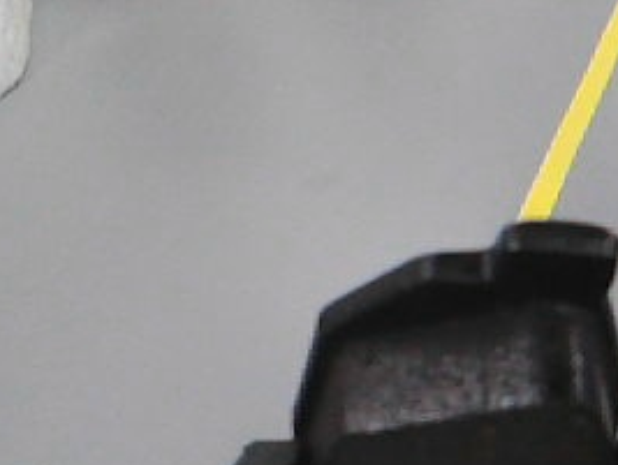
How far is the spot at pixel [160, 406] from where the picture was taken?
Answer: 168 centimetres
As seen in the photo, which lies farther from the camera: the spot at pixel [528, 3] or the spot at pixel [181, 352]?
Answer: The spot at pixel [528, 3]
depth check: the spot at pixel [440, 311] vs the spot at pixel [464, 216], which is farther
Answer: The spot at pixel [464, 216]
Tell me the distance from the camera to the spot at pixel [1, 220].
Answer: 214 centimetres
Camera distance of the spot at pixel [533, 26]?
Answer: 270 centimetres
